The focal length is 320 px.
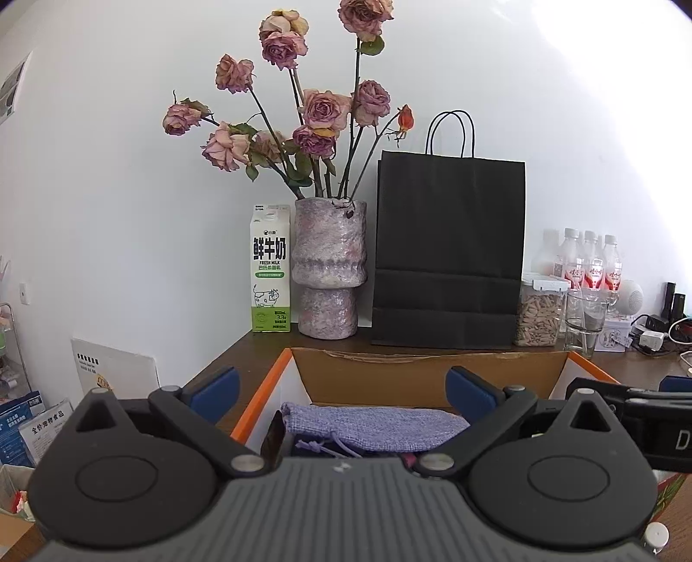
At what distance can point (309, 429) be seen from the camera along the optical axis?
16.3cm

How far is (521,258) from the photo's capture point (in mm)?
474

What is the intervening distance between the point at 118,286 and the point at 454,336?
0.827 metres

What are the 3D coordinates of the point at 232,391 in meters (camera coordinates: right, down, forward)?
(-0.048, 0.044, 0.130)

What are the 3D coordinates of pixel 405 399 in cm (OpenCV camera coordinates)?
(6.6, 11.8, 32.7)

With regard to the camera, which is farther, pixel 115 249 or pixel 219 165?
pixel 115 249

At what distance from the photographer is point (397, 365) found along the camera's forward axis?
32.0 centimetres

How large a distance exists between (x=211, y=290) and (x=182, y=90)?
19.72 inches

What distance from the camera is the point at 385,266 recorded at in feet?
1.702

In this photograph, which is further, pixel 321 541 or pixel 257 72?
pixel 257 72

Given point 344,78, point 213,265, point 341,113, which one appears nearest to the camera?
point 341,113

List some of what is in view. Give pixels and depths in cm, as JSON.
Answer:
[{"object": "orange-edged cardboard box", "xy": [433, 376], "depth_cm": 32.0}, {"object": "lilac woven drawstring pouch", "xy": [372, 423], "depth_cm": 20.2}]

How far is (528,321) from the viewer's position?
50.7 cm

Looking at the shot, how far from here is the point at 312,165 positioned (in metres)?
0.506

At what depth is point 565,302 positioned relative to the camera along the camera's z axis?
48.9 centimetres

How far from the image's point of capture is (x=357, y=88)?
1.330 feet

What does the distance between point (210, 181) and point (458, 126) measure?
1.737 feet
